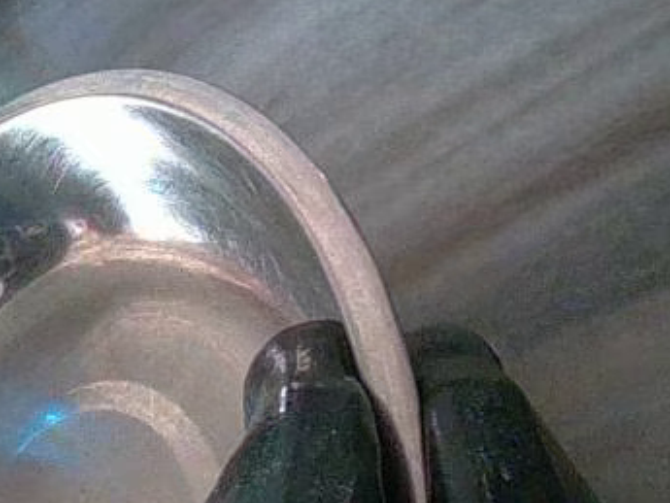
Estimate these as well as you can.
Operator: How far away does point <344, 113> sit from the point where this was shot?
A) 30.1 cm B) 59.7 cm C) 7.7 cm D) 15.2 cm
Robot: D) 15.2 cm
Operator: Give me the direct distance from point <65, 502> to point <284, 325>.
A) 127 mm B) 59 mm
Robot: B) 59 mm
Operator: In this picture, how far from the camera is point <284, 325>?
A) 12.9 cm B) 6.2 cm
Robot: A) 12.9 cm
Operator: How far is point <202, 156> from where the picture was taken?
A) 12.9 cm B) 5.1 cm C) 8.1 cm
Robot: A) 12.9 cm
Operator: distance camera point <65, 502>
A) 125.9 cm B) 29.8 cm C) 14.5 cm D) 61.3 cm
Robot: C) 14.5 cm
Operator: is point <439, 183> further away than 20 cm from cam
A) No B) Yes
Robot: A) No
